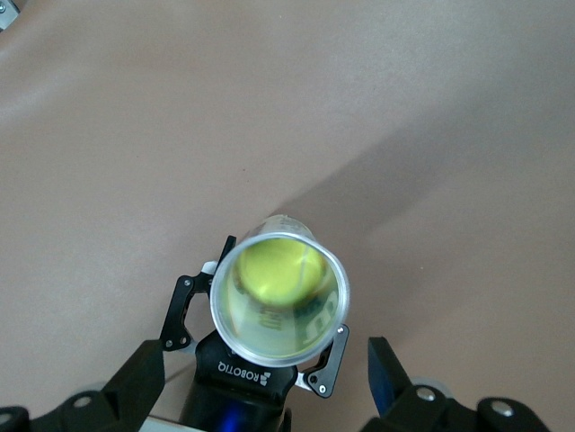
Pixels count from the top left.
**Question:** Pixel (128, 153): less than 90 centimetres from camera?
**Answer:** Yes.

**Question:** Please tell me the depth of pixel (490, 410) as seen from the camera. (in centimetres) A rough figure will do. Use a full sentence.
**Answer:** Pixel (490, 410) appears at a camera distance of 9 centimetres.

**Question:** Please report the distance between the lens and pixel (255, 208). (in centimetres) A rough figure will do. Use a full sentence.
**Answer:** Pixel (255, 208) appears at a camera distance of 40 centimetres.

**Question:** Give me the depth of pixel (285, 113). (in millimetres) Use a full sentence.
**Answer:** Pixel (285, 113) sits 380 millimetres from the camera.

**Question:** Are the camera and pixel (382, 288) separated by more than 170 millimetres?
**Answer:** Yes.

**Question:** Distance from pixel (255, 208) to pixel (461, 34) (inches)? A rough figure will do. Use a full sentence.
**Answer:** The distance of pixel (461, 34) from pixel (255, 208) is about 11 inches.

